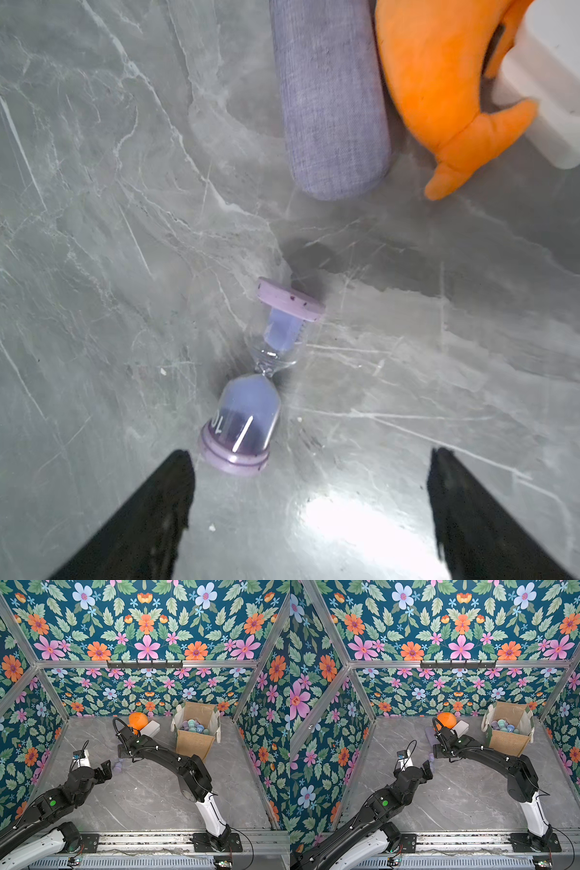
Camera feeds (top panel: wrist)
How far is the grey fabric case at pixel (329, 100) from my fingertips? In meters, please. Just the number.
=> 0.171
